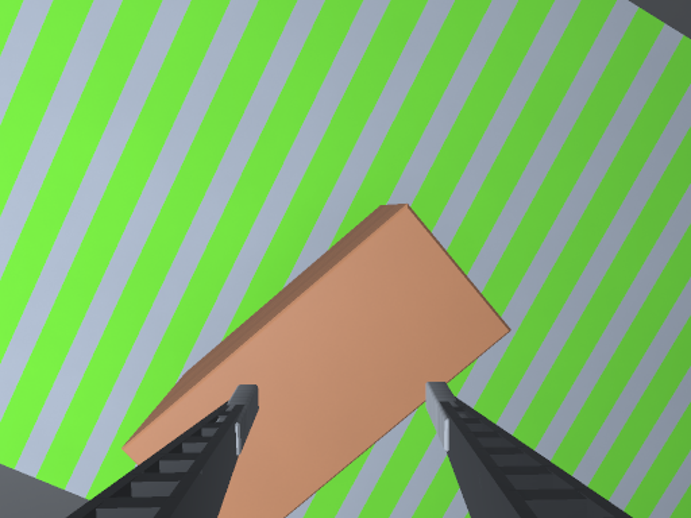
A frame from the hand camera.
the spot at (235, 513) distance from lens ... 0.138 metres
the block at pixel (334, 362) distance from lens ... 0.133 metres
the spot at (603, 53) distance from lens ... 0.190 metres
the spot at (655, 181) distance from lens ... 0.198 metres
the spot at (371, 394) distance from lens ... 0.135 metres
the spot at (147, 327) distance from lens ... 0.194 metres
